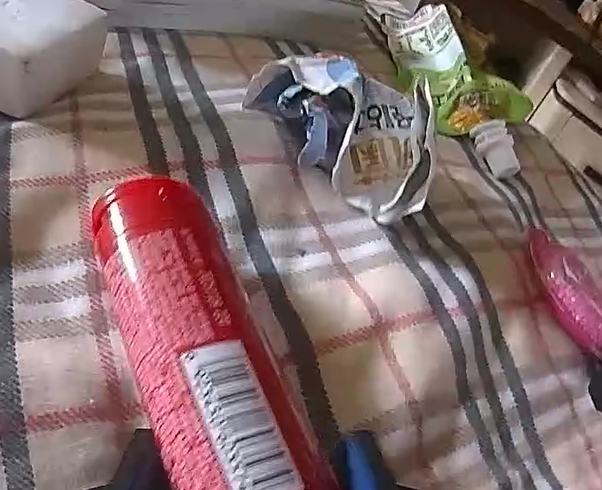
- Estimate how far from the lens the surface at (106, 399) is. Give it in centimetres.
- 11.7 cm
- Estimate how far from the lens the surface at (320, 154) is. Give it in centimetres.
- 18.5 cm
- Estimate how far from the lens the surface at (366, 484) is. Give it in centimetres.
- 9.5 cm
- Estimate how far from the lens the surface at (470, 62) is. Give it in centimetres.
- 27.4 cm
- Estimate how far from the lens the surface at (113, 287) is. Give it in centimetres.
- 11.9 cm
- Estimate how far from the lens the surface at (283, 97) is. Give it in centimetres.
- 18.5 cm
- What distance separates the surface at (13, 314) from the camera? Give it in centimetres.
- 12.1 cm
